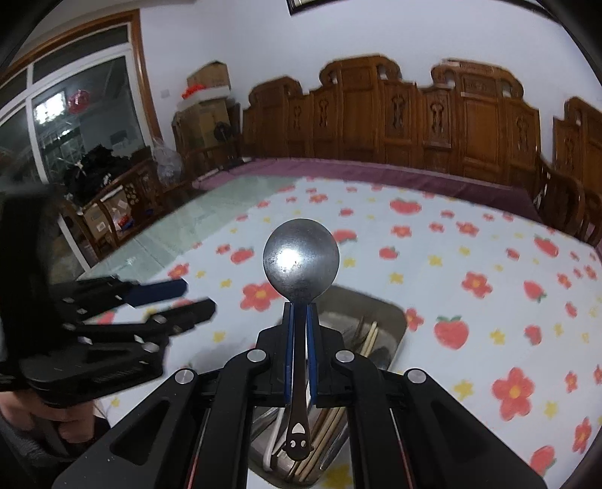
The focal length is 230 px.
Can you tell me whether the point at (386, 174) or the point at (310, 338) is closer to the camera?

the point at (310, 338)

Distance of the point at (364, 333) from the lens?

10.2 in

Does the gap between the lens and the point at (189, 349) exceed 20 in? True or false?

false

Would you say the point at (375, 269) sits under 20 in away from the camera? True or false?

true

